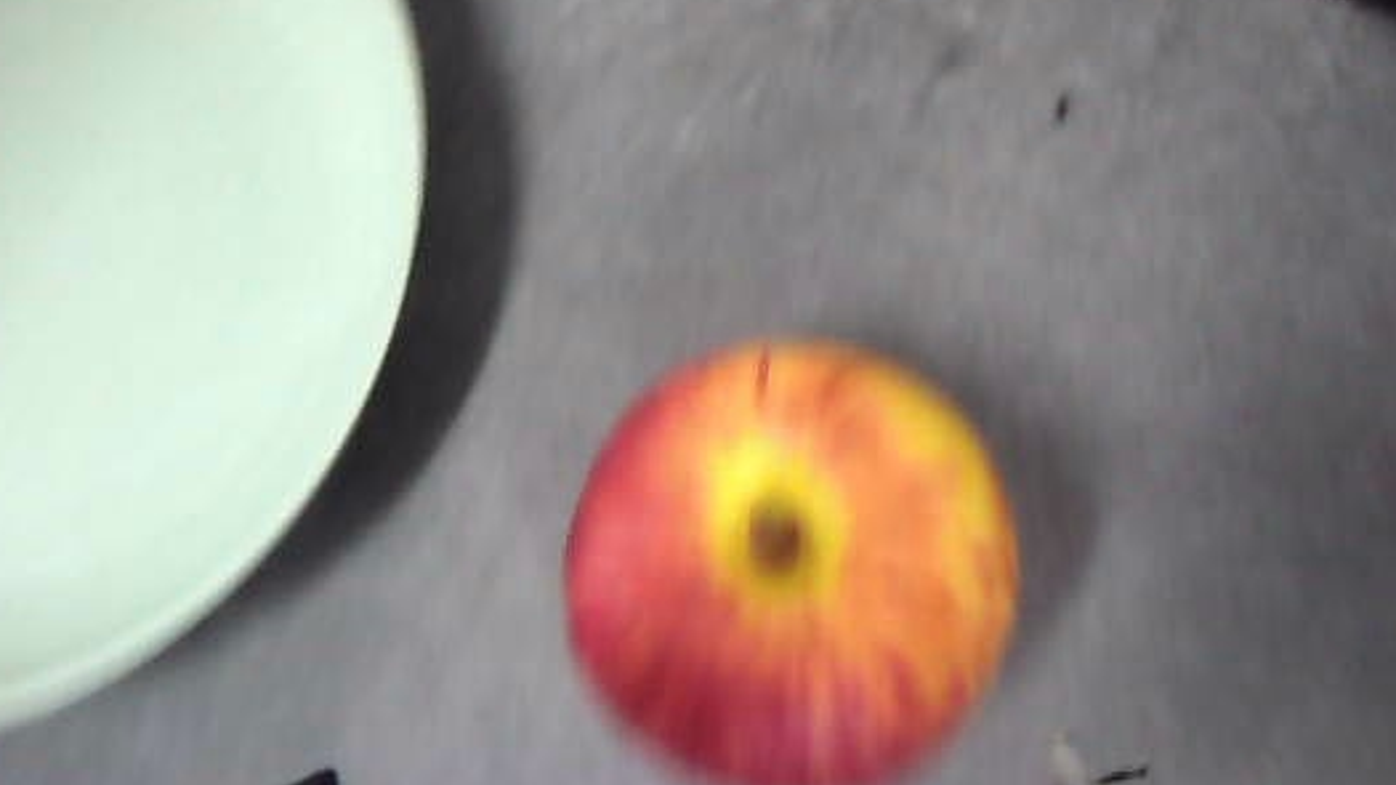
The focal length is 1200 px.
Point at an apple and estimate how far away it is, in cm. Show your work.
Location: (788, 565)
Edge pixels: (605, 444), (988, 688)
Apparent size = sqrt((988 - 605)^2 + (688 - 444)^2) = 454 px
Actual size: about 7.3 cm
Depth = focal length * actual size / apparent size = 1200 * 7.3 / 454 = 19.3 cm
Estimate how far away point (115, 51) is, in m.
0.261
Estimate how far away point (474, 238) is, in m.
0.252
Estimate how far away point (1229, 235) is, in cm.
23.5
